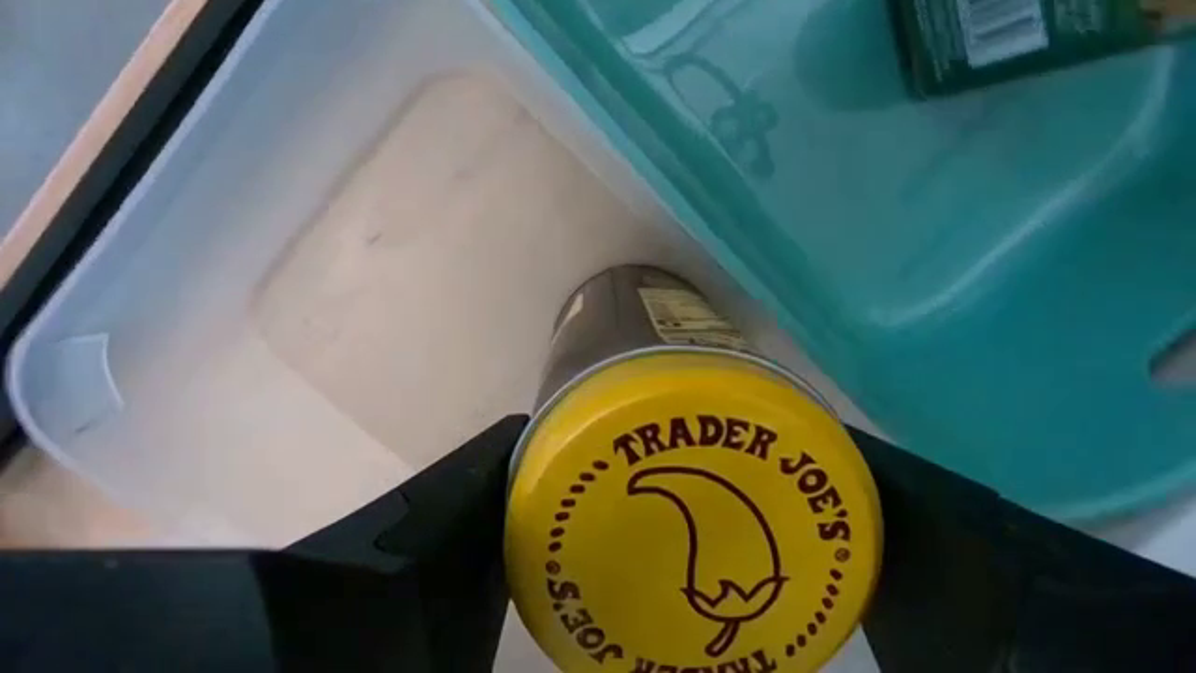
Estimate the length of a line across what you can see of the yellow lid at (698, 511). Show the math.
Real size ≈ 4.5 cm
Edge pixels: (508, 513), (878, 511)
Size in the image = √((878 - 508)² + (513 - 511)²) = 370 px
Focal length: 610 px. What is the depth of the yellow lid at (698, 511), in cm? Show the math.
Depth = focal length × real size / size in the image = 610 × 4.5 / 370 = 7.4 cm
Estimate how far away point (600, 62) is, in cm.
16.1
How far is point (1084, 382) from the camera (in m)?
0.14
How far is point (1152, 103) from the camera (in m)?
0.17
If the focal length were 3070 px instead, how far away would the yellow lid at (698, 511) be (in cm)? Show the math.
Depth = focal length × real size / size in the image = 3070 × 4.5 / 370 = 37.3 cm
